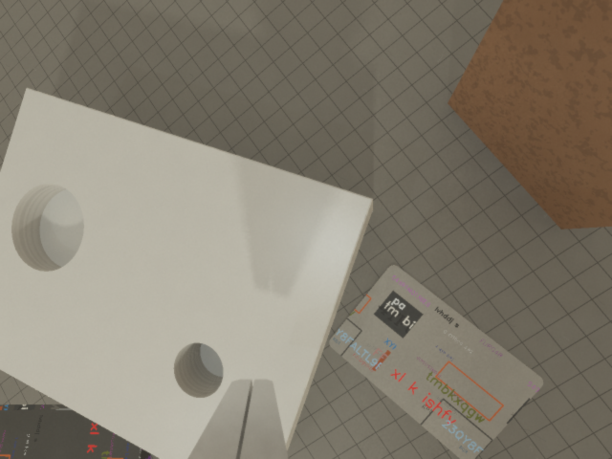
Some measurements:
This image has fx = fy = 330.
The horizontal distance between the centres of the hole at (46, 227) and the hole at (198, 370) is 10 centimetres.
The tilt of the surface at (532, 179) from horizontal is 90°.
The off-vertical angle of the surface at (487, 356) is 90°.
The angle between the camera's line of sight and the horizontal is 78°.
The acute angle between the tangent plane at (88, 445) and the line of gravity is 72°.
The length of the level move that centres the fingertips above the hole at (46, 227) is 12 centimetres.
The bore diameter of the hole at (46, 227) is 4 centimetres.
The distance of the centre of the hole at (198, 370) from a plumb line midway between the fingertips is 3 centimetres.
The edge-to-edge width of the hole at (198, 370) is 2 centimetres.
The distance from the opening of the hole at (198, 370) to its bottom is 2 centimetres.
